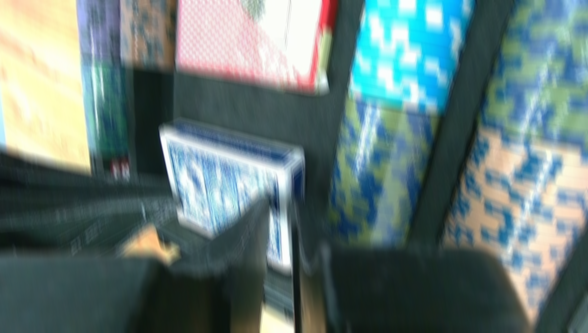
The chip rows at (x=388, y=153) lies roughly 60 mm from the fingertips.
